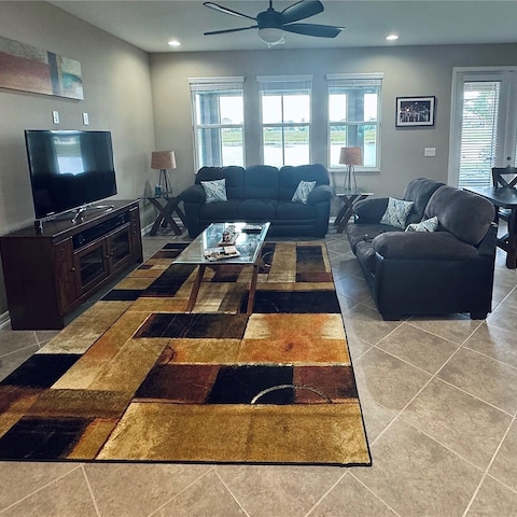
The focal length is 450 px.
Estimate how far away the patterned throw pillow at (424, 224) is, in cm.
377.0
